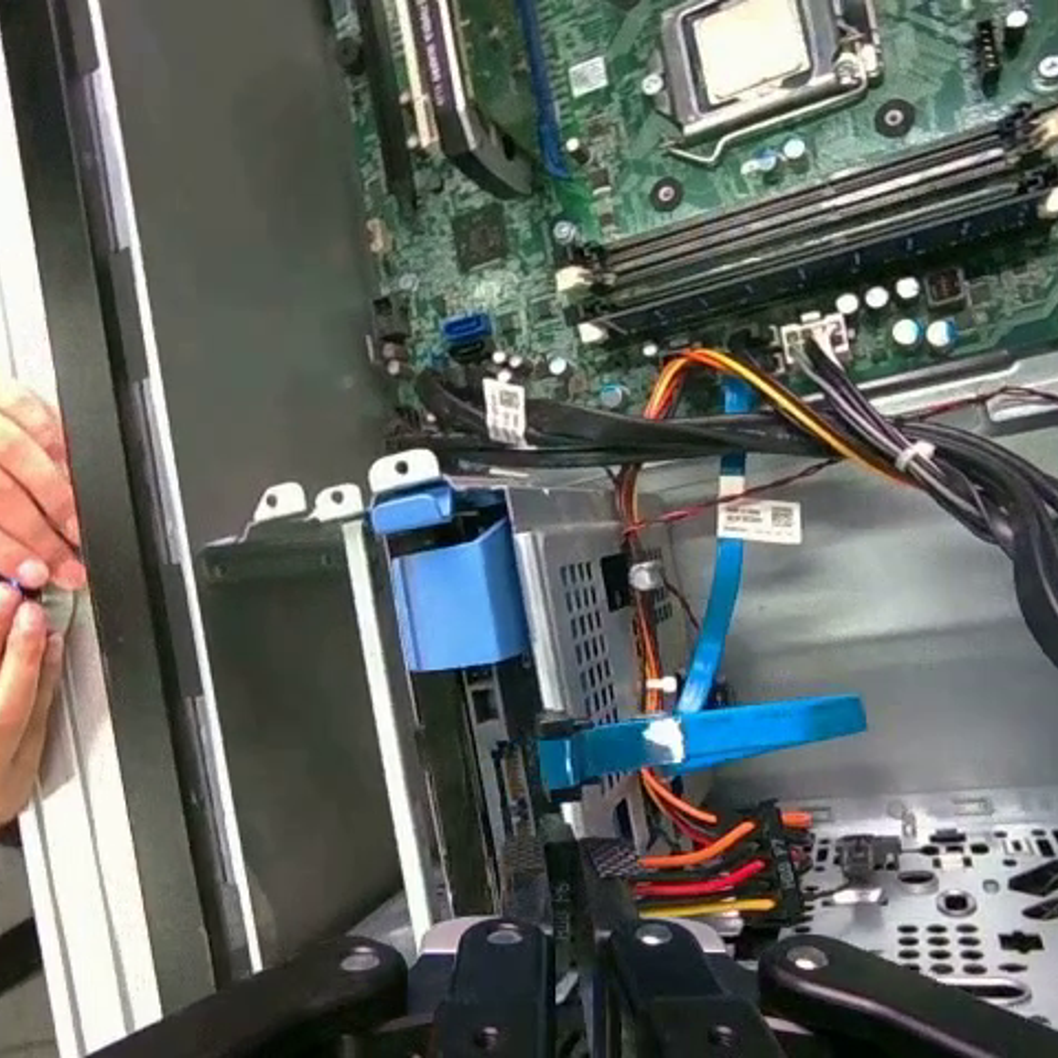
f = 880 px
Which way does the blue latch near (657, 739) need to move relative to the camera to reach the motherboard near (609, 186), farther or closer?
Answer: farther
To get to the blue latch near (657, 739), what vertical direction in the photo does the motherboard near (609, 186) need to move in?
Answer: down
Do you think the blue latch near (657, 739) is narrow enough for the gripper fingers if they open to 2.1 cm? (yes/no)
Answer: Yes.
